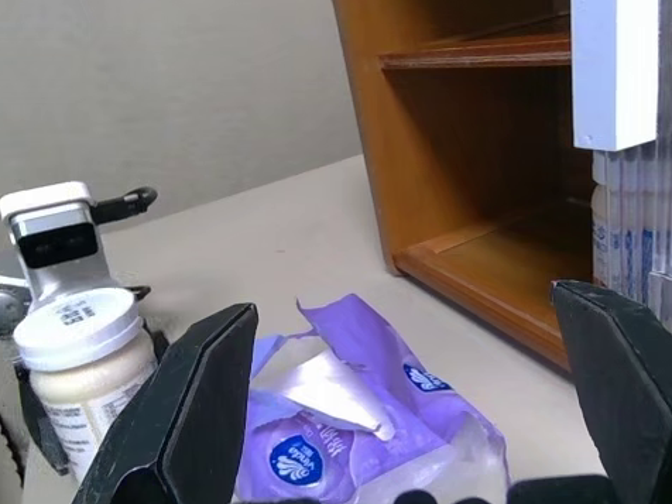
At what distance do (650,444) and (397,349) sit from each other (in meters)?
0.18

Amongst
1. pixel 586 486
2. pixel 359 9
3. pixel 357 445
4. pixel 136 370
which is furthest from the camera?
pixel 359 9

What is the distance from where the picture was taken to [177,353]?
0.283 feet

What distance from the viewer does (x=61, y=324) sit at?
0.819ft

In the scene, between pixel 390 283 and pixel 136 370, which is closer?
pixel 136 370

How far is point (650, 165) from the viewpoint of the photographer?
208mm

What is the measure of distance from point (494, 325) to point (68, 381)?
0.22m

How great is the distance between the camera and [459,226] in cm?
43.0

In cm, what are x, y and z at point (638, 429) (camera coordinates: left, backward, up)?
(-4.1, -7.4, -2.4)

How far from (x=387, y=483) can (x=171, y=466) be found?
12.9 cm

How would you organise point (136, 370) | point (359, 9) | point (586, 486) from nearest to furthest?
point (586, 486), point (136, 370), point (359, 9)

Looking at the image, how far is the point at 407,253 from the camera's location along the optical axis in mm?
403

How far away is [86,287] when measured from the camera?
30.8 cm

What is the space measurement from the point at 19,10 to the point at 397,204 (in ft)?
2.46

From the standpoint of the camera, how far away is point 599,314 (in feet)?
0.29

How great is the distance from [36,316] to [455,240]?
0.29 metres

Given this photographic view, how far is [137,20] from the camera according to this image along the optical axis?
2.898ft

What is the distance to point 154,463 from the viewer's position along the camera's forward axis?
66 millimetres

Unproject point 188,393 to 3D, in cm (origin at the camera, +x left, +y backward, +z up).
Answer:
(2.1, -7.7, -2.0)

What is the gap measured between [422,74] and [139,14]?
66.7 centimetres

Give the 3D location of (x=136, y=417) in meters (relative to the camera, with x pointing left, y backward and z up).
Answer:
(0.027, -0.073, -0.022)

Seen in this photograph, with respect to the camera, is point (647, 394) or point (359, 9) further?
point (359, 9)

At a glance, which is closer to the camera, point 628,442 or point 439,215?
point 628,442
